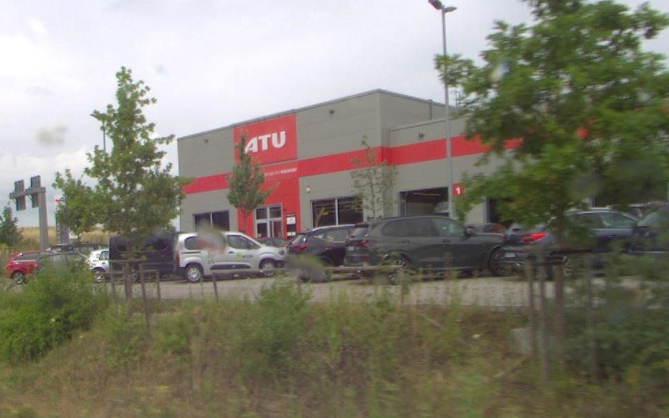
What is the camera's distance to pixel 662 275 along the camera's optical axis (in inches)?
339

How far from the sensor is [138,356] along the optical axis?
45.9 ft

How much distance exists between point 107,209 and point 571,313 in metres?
9.29

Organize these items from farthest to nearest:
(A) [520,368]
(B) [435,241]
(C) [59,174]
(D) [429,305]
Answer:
(B) [435,241] → (C) [59,174] → (D) [429,305] → (A) [520,368]

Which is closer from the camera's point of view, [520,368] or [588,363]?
[588,363]

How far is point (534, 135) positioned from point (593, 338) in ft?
8.48

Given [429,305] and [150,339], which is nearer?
[429,305]

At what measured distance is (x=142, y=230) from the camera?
14.9 metres

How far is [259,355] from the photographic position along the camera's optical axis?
11.2 m

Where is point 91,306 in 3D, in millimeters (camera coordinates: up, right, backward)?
(-2297, -6059, -16139)

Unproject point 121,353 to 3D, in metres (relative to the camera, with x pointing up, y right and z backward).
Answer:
(-2.94, -4.54, -13.84)

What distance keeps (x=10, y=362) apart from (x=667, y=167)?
14.5 m

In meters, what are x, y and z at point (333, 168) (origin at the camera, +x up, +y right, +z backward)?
(2.28, -0.19, -41.43)

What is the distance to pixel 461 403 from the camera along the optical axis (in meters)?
8.91

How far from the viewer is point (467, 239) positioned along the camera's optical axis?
19.0 m

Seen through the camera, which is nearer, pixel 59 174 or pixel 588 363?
pixel 588 363

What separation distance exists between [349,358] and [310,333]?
1477mm

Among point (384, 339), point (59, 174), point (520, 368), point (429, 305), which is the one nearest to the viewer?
point (520, 368)

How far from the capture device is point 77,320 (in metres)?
16.2

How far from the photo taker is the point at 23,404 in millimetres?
12935

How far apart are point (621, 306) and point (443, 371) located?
2487mm

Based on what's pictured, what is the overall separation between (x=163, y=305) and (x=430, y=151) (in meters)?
24.9

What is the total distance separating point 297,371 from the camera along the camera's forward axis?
445 inches
